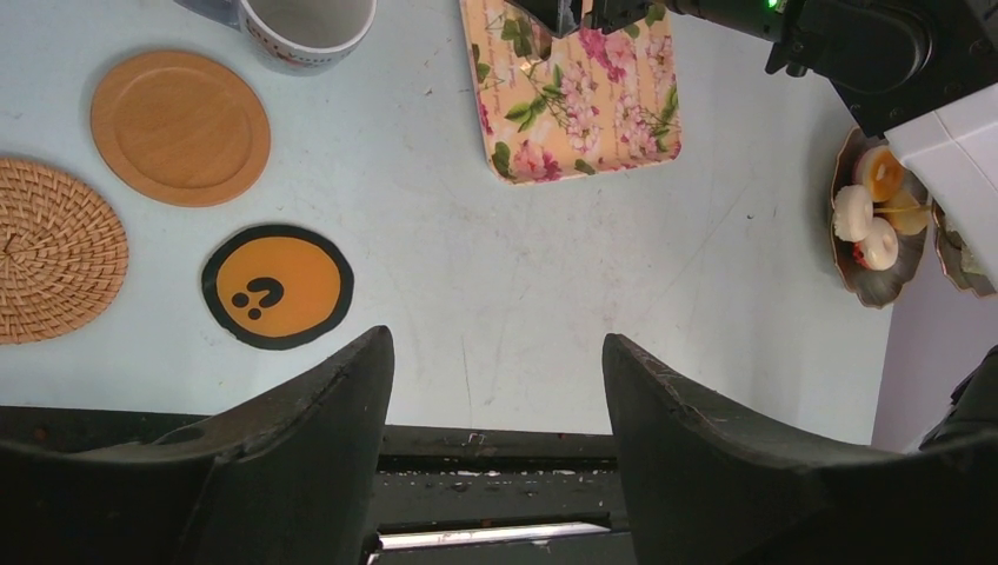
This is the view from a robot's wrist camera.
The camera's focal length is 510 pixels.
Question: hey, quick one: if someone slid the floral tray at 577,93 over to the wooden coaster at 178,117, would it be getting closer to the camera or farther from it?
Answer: closer

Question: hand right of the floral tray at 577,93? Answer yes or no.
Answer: no

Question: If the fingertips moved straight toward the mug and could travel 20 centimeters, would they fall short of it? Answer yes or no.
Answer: yes

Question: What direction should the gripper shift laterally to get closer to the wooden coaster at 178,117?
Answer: left

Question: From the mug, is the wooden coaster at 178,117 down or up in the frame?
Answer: down

